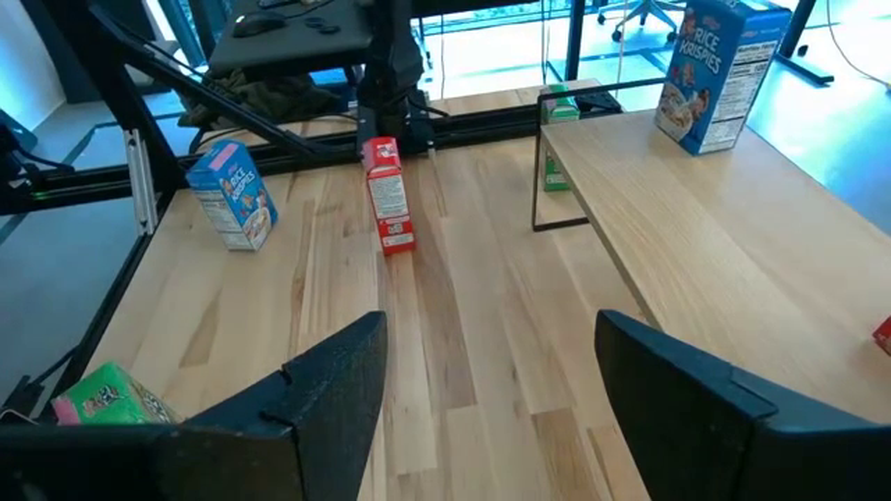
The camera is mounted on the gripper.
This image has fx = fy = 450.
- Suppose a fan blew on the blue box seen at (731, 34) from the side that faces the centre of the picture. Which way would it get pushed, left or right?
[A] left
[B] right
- [B]
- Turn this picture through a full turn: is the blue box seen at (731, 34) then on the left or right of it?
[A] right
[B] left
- [A]
